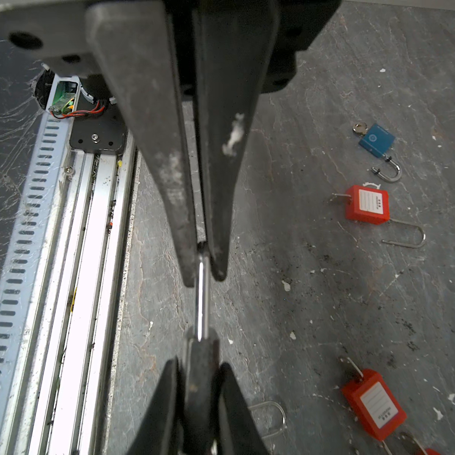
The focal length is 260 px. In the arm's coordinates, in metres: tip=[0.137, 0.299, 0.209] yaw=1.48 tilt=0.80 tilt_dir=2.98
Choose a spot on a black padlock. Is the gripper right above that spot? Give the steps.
Black padlock: at (200, 380)
Spot straight below the gripper: (181, 339)
Gap right in the image ≈ 0.001 m
Gap up in the image ≈ 0.002 m
Image right, in the arm's axes = (cos(yaw), sin(yaw)) = (cos(1.48), sin(1.48)) = (0.091, 0.996)
Image up, in the arm's axes = (-sin(yaw), cos(yaw)) = (-0.996, 0.091)
Move = gap right * image right + gap up * image up = 0.001 * (0.091, 0.996) + 0.002 * (-0.996, 0.091) = (-0.002, 0.001) m
Goal = tip + move = (0.137, 0.299) + (-0.002, 0.001) = (0.135, 0.300) m
Distance to move = sqrt((-0.002)^2 + 0.001^2) = 0.002 m
Lined up (within 0.02 m)? 0.002 < 0.02, so yes
